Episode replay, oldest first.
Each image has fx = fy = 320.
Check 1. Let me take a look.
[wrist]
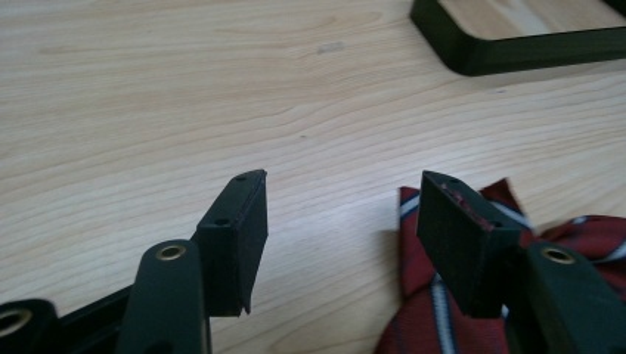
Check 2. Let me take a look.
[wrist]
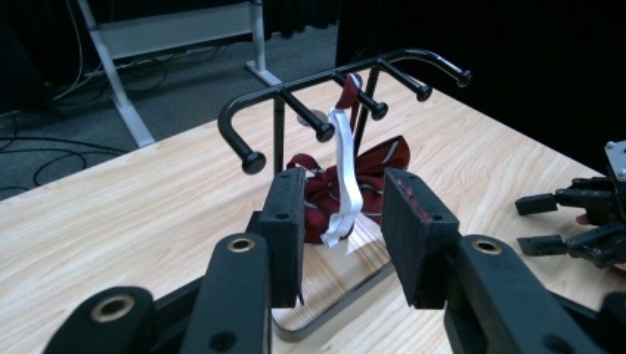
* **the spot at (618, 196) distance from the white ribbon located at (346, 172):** 285 mm
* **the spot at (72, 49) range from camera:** 1482 mm
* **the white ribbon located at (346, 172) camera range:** 225 mm
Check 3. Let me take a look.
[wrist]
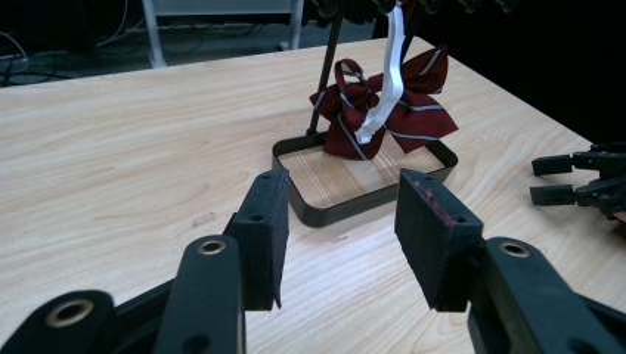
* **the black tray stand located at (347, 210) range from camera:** 303 mm
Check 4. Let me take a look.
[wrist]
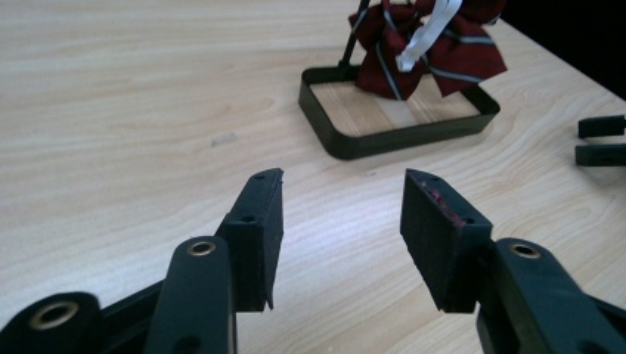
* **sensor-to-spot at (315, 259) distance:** 218 mm
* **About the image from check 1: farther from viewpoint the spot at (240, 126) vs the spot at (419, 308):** the spot at (240, 126)
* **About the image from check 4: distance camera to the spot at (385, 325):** 200 mm
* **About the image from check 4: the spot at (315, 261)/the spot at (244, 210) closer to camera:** the spot at (244, 210)
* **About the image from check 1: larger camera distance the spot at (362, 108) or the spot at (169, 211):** the spot at (362, 108)
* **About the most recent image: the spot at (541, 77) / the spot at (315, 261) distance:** 462 mm
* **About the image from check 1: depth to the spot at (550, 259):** 64 mm
